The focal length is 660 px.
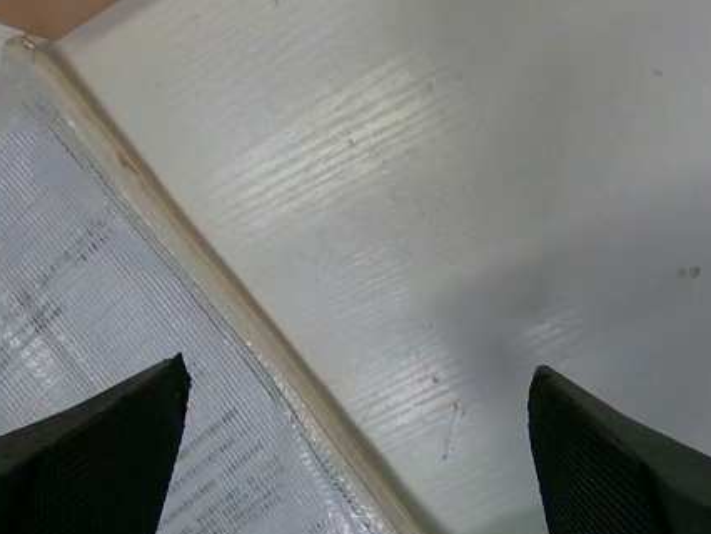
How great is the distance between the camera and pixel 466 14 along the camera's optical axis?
0.276 metres

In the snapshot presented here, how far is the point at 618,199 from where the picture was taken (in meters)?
0.272

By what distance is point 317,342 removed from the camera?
0.305m

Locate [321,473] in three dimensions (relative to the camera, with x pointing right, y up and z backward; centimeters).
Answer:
(-1.6, -9.6, -30.0)

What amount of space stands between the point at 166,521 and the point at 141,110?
0.200 m

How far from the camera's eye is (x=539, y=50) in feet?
0.890

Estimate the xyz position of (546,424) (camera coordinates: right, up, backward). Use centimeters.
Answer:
(3.8, -3.2, -12.8)

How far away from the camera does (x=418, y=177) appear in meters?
0.287

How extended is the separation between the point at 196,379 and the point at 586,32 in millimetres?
232

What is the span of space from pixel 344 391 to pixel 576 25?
18.8 cm

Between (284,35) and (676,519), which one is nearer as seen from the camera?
(676,519)

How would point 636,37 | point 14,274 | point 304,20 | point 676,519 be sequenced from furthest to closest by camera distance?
point 14,274, point 304,20, point 636,37, point 676,519

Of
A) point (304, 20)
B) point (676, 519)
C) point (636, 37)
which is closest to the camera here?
point (676, 519)

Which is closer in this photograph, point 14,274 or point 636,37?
point 636,37

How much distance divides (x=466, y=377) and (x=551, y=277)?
0.193ft

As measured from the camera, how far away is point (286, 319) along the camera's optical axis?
1.007 feet

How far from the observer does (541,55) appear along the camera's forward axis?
27.2cm

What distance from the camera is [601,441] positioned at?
3.76 inches

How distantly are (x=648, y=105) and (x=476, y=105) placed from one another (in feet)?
0.230

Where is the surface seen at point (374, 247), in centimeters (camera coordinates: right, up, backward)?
(0.9, 0.8, -29.5)

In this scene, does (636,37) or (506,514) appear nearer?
(636,37)

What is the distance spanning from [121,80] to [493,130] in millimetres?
172

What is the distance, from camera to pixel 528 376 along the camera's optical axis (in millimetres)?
288
